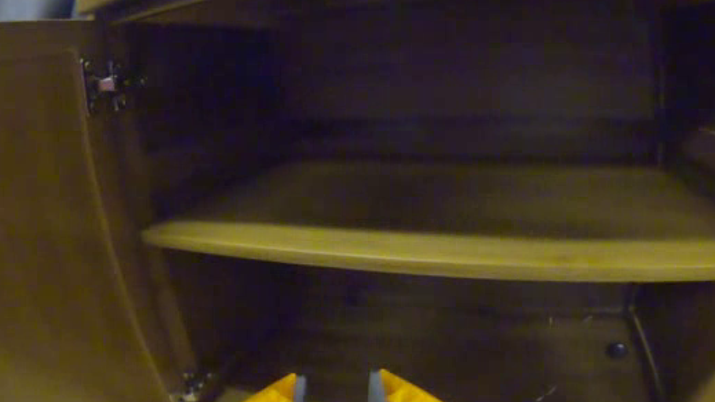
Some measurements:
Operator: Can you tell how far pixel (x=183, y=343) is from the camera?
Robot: Looks like 43.8 cm.
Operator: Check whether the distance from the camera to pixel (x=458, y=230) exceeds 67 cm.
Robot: No
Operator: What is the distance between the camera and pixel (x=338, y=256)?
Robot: Roughly 34.1 cm from the viewpoint.
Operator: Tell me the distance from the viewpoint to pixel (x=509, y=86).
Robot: 51.1 cm from the camera.
